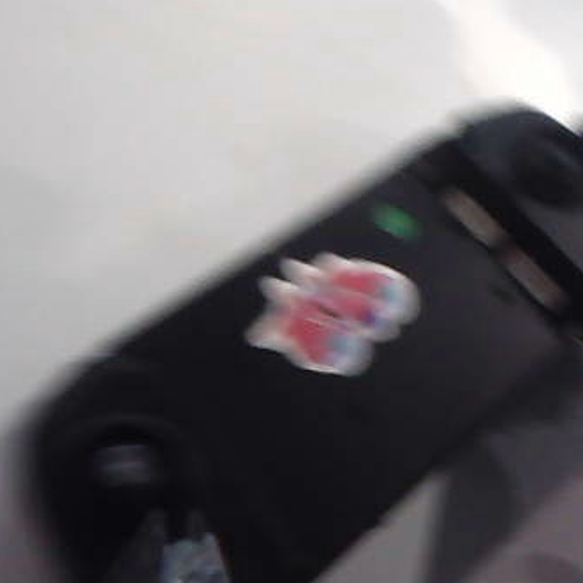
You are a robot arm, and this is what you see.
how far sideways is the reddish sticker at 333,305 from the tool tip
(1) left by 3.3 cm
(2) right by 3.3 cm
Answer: 2
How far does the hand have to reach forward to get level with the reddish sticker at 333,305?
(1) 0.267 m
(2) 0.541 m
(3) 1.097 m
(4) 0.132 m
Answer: 4
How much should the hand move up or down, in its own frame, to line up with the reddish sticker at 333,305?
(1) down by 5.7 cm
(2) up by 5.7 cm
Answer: 1
